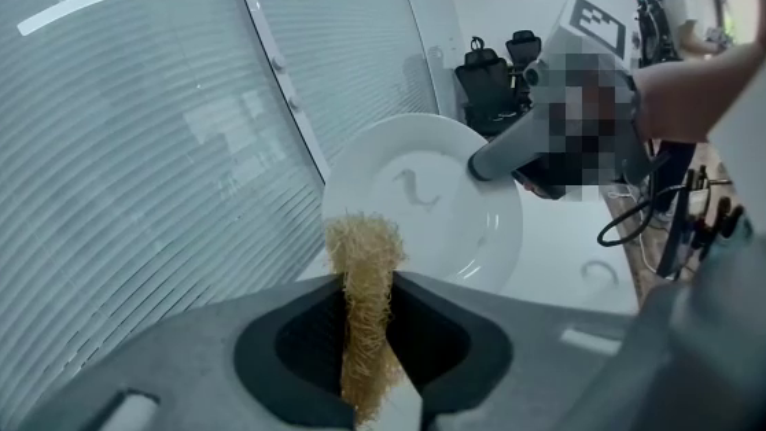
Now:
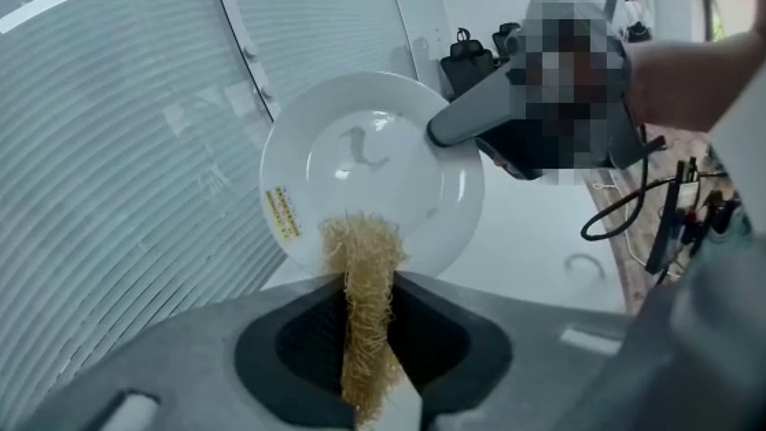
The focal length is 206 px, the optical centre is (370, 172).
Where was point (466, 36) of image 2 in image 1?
[479, 45]
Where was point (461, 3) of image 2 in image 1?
[475, 11]
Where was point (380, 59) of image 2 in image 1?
[397, 68]
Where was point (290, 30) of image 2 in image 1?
[314, 42]
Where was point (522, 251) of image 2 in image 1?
[540, 258]
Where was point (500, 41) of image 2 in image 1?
[513, 49]
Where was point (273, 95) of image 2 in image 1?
[300, 106]
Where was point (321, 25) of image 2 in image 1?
[343, 37]
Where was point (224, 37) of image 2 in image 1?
[250, 48]
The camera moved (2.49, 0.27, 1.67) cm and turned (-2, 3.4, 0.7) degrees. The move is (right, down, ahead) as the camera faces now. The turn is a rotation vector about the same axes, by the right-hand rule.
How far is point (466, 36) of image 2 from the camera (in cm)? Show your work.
In image 1: (479, 45)
Lens distortion: too large to triangulate
Depth ≈ 185.0 cm
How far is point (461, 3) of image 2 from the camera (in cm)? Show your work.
In image 1: (475, 11)
Lens distortion: too large to triangulate
Depth ≈ 235.2 cm
